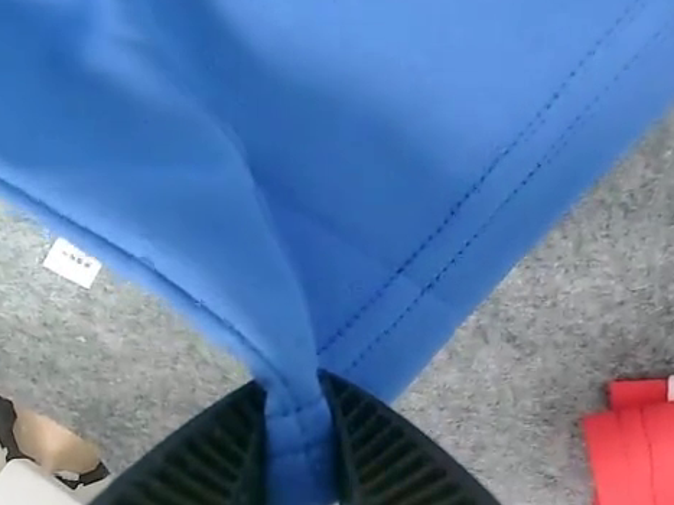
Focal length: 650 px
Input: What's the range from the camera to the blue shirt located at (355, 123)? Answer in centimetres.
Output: 15.7 cm
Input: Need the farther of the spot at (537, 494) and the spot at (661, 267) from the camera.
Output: the spot at (537, 494)
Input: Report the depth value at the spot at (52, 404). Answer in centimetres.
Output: 23.1 cm
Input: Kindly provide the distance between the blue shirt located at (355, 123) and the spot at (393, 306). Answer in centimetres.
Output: 4.5 cm
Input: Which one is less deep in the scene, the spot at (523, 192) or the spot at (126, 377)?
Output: the spot at (523, 192)
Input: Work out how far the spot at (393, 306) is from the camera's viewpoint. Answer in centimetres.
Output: 15.9 cm
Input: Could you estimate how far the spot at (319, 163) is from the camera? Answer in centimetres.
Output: 16.0 cm
